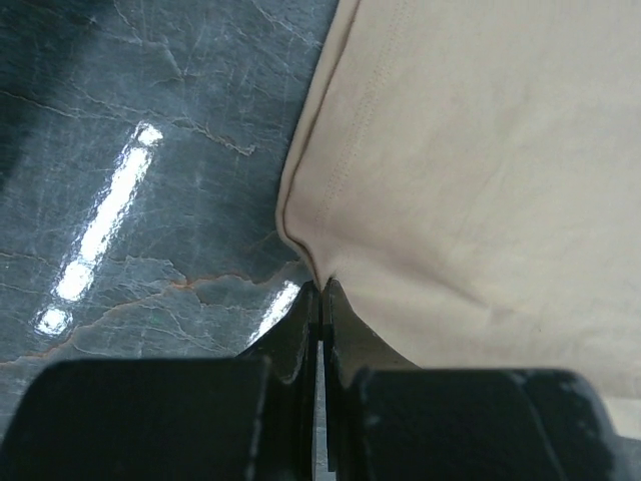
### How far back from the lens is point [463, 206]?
20.7 centimetres

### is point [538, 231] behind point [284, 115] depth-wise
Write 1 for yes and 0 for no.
1

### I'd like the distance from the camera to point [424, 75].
18.6 centimetres

